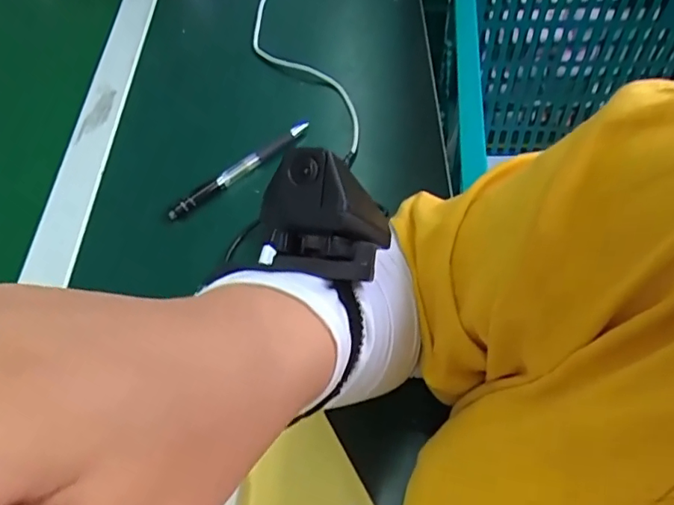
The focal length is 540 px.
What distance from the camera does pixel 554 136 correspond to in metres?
0.836

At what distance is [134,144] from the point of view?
1.647 feet

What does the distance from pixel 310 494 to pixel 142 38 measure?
496 mm

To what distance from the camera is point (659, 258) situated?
0.577 feet

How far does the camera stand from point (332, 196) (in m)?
0.180

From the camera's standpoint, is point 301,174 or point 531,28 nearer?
point 301,174

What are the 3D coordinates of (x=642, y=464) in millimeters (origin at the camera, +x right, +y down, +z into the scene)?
(97, 67, 171)

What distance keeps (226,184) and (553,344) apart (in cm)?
31.1

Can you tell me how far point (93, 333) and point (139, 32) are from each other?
566mm

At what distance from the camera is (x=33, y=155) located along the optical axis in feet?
3.983

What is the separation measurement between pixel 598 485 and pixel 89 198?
42.0 cm

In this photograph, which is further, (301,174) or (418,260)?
(418,260)

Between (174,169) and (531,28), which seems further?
(531,28)

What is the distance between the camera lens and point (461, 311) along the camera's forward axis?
247 mm

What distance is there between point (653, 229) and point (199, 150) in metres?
0.432

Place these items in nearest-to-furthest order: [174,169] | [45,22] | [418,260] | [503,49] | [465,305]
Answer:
[465,305]
[418,260]
[174,169]
[503,49]
[45,22]

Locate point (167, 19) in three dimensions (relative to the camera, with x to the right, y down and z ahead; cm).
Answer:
(-18.9, -25.9, 59.7)

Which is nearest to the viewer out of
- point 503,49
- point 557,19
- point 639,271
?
point 639,271

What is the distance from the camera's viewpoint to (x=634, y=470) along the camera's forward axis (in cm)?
17.3

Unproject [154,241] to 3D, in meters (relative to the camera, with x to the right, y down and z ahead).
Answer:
(-0.168, -0.010, 0.494)

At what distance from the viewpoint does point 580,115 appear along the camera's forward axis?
816 mm

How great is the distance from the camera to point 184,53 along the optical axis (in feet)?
1.858

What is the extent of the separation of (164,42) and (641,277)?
53.8 cm
